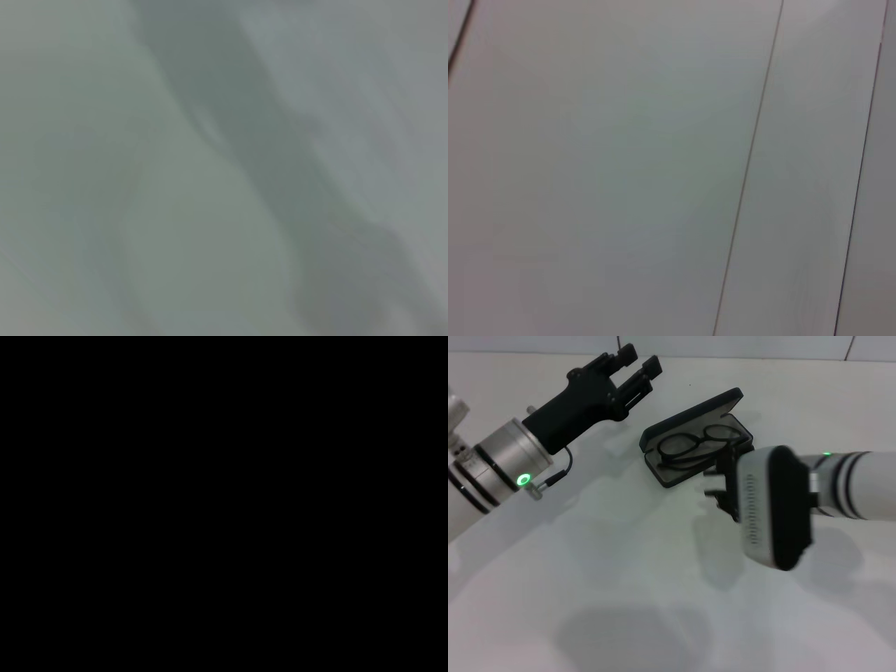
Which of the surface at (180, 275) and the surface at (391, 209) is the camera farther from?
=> surface at (391, 209)
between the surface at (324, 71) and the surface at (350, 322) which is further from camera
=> surface at (324, 71)
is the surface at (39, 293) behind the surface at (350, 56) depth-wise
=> No
